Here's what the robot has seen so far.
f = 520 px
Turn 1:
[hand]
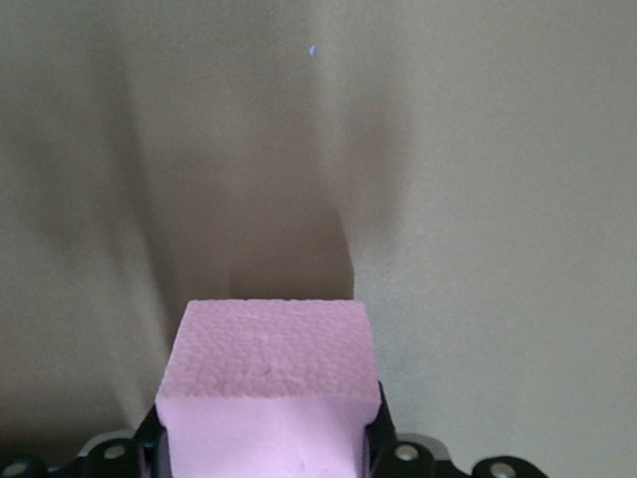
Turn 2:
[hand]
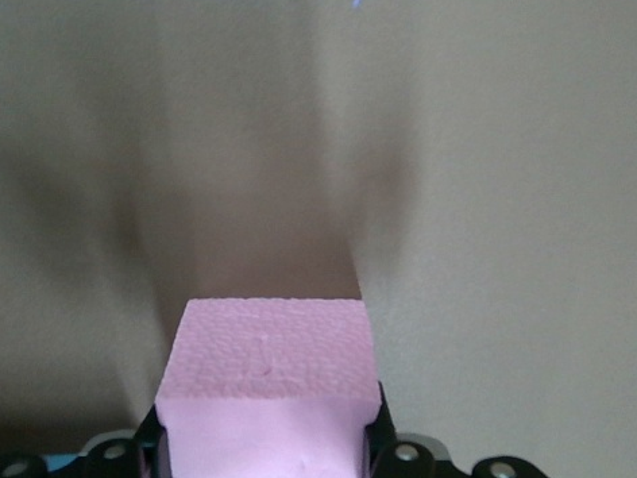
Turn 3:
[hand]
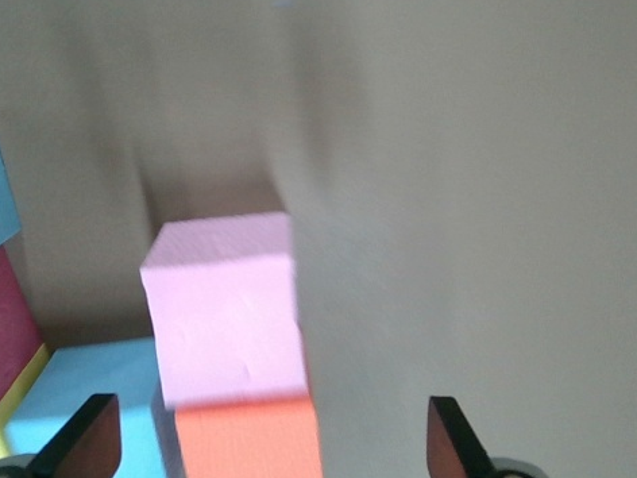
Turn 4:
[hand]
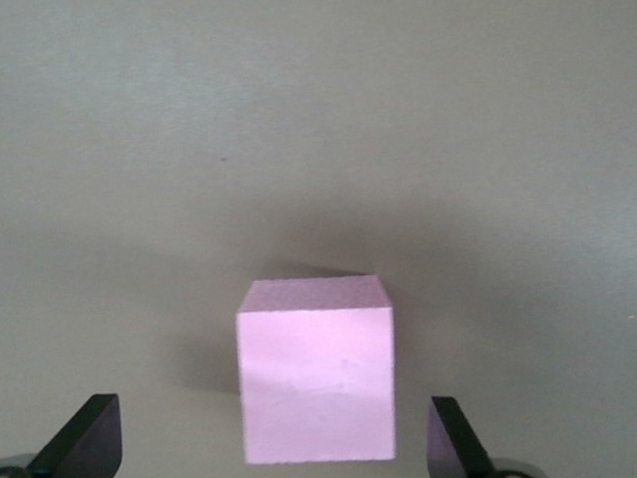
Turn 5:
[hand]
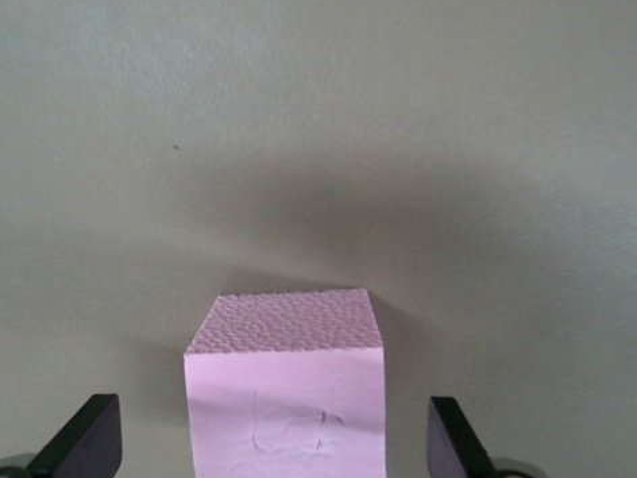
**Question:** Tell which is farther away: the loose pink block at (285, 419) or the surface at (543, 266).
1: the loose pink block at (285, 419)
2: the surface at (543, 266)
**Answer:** 2

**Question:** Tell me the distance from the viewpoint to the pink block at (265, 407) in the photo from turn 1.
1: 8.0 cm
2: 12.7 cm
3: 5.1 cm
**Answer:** 2

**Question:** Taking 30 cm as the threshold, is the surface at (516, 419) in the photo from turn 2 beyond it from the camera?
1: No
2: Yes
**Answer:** 1

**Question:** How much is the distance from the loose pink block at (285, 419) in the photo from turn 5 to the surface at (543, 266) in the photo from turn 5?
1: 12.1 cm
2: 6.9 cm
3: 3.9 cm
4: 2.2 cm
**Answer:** 1

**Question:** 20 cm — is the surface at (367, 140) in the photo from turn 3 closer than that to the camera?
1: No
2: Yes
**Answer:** 1

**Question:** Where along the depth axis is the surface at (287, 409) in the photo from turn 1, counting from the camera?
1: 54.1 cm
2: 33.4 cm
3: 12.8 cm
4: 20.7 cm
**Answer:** 3

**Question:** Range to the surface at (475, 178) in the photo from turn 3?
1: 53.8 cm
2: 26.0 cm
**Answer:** 2

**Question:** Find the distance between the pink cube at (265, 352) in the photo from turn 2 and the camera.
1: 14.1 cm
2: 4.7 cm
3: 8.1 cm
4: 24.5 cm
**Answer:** 1

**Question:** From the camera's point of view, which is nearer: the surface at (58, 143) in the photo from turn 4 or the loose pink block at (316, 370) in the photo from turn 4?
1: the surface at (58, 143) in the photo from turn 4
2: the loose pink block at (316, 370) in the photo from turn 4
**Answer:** 2

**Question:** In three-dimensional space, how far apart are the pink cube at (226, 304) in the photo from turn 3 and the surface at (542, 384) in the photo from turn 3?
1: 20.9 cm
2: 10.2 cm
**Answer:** 1

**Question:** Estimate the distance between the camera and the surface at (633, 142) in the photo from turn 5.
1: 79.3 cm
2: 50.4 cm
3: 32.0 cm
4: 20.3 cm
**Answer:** 4

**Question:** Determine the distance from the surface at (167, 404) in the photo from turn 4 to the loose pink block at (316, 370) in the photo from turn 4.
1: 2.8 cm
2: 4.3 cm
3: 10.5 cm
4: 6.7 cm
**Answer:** 3

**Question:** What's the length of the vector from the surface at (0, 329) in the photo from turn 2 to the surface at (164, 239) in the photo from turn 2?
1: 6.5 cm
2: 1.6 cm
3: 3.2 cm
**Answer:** 1

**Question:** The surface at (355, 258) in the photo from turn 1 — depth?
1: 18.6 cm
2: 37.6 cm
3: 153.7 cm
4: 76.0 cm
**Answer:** 1

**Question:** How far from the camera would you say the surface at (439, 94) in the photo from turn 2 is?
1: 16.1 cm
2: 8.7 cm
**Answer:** 1

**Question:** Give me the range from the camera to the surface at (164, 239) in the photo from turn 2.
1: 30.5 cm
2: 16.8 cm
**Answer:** 2

